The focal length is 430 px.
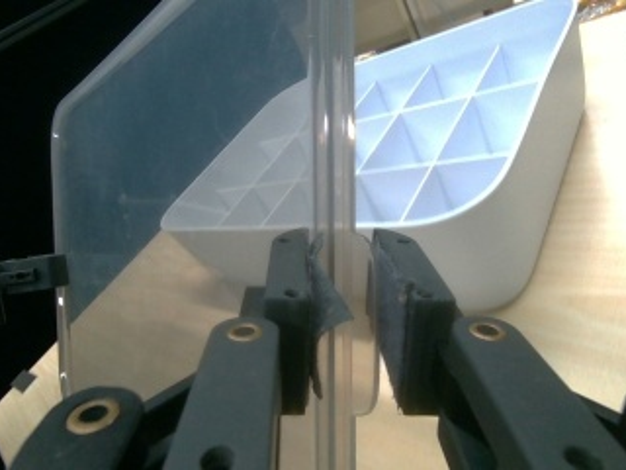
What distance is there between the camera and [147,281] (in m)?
0.246

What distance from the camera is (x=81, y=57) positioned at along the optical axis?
117.4cm

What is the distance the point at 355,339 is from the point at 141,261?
19.2 centimetres

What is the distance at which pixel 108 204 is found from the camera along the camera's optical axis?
0.913 ft

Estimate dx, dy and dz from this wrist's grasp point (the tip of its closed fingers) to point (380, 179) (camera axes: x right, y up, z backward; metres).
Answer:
(0.043, 0.048, -0.193)

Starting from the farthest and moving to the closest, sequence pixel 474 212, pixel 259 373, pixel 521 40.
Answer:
pixel 521 40
pixel 474 212
pixel 259 373

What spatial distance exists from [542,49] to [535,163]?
6.15 inches

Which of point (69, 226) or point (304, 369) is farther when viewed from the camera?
point (69, 226)

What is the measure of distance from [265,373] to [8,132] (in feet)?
4.272

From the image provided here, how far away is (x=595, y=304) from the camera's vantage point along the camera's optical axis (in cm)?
21.8

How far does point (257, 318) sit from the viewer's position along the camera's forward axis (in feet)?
0.246

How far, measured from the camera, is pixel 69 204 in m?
0.315

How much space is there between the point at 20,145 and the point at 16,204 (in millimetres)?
154

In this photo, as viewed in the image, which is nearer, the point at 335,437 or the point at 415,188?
the point at 335,437

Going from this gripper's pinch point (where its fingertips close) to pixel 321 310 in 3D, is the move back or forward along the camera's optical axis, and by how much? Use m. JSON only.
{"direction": "back", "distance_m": 0.025}

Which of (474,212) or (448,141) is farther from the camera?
(448,141)

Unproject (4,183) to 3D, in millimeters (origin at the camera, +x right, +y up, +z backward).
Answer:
(-796, 134, -1063)

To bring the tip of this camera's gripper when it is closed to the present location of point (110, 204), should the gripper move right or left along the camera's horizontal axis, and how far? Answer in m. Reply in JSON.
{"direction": "left", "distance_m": 0.139}

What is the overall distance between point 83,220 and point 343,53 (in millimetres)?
260

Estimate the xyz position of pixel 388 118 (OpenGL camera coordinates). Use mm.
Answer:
(65, 102, -374)

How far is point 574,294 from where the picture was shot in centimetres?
22.7

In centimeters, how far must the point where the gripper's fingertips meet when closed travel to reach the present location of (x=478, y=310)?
15.9

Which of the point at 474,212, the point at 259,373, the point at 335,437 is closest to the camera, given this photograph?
the point at 259,373

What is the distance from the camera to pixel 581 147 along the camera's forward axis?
0.302 meters

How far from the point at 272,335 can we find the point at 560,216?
0.844 ft

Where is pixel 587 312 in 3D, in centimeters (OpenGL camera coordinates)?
(13.9, -3.9, -21.7)

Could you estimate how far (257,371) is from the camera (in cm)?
6.2
